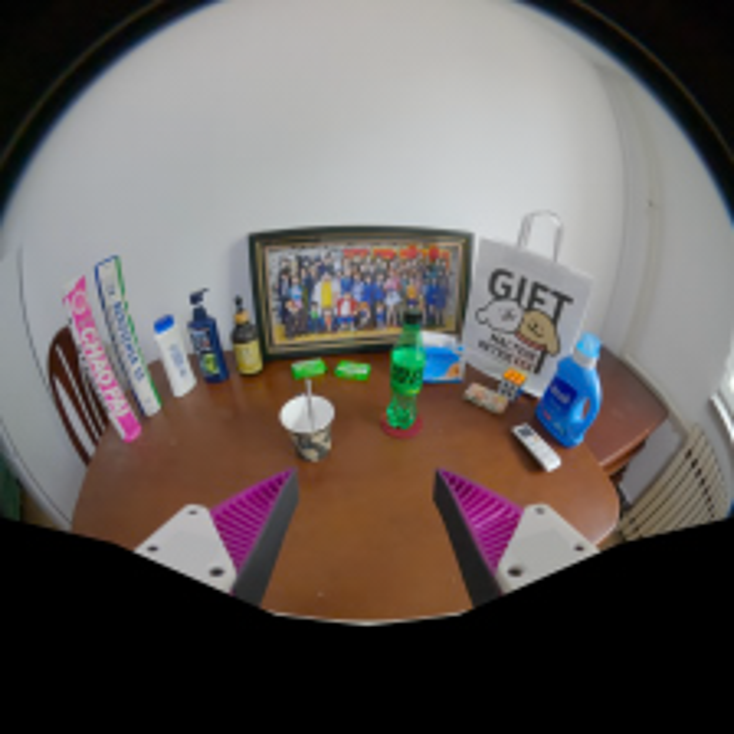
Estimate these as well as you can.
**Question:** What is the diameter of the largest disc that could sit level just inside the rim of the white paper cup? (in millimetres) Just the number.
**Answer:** 86

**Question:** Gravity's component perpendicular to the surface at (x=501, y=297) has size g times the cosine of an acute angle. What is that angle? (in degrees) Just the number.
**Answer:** 88

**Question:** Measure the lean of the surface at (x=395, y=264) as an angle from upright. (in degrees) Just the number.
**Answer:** 13

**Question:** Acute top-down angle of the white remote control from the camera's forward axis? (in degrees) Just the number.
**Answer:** 18

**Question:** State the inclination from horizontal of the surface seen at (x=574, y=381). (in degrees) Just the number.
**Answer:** 86

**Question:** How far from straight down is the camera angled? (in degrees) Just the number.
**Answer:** 56

